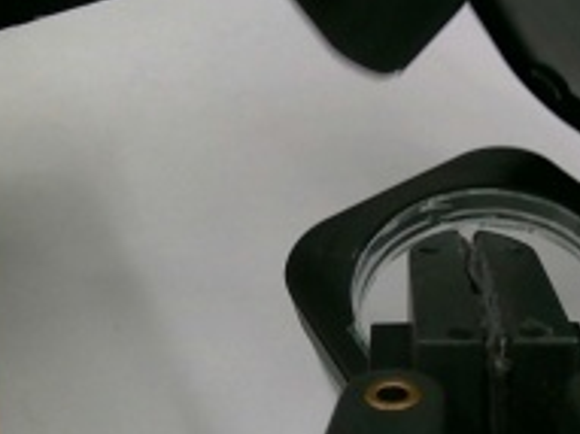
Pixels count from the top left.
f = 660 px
depth from camera for the black square collar located at (338, 274)
(Unit: centimeters)
Answer:
approx. 14.0 cm
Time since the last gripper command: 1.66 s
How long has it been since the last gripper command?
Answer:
1.66 s
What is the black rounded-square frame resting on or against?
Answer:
The black frame appears to be on a plain, pale grey surface.
What distance separates point (214, 40) from the black square collar located at (338, 274) in centimeters?
Answer:
approx. 30.0 cm
Estimate the camera's range to point (214, 40). (Unit: centimeters)
Answer:
approx. 41.1 cm
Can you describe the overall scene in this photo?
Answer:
A pair of dark gripper jaws reaches in from the lower right, over a black rounded-square frame with a round opening. The surface behind is plain and pale grey, with a soft shadow on the left. More black objects are partly visible along the top edge.
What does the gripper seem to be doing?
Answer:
Reaching for or handling a black frame
